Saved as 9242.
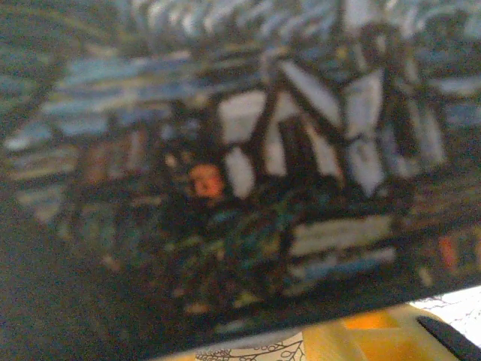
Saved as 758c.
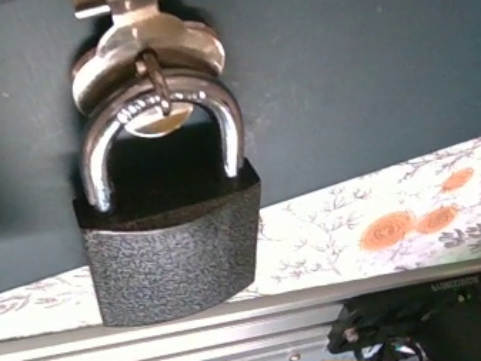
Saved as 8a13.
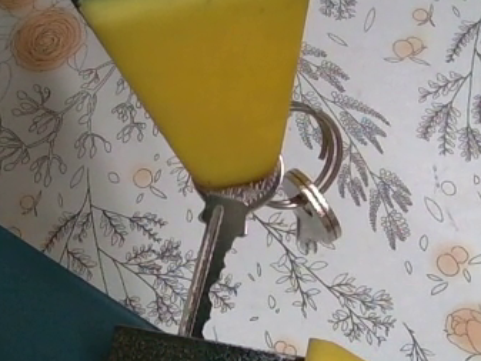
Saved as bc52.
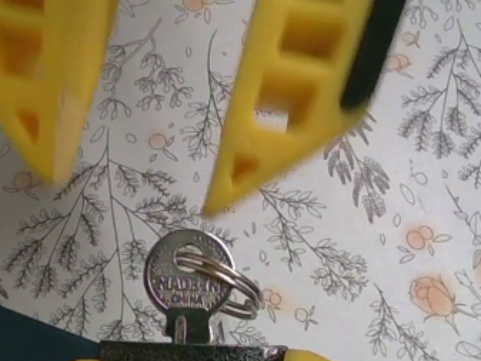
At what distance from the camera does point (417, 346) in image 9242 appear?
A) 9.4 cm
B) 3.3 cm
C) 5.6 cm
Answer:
C
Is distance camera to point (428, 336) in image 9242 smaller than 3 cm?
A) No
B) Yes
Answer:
A
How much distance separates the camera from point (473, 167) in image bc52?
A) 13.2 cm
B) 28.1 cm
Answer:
B
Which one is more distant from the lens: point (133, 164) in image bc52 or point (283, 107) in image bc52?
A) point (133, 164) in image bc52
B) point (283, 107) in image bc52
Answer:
A
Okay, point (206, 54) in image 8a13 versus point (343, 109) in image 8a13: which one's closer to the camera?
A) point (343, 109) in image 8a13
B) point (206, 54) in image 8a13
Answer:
B
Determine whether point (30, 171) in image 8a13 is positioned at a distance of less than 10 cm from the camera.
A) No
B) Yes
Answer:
A
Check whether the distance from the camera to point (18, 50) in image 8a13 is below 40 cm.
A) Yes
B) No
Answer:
A
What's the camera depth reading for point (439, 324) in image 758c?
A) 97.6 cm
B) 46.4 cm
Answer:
B
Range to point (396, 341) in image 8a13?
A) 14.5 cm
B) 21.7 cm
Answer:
B
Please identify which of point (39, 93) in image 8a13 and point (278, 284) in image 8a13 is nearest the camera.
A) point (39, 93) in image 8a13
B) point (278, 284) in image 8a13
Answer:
B
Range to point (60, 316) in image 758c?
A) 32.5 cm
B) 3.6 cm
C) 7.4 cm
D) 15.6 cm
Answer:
A
